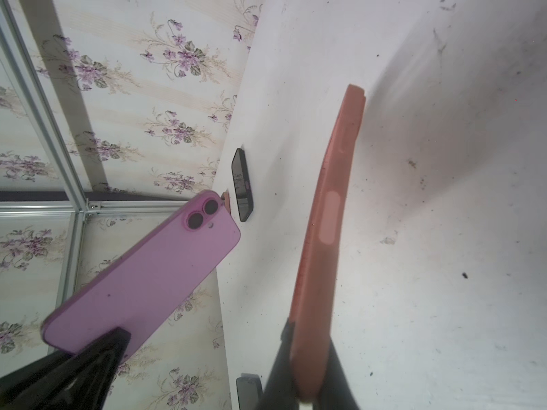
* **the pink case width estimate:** 6.6 cm
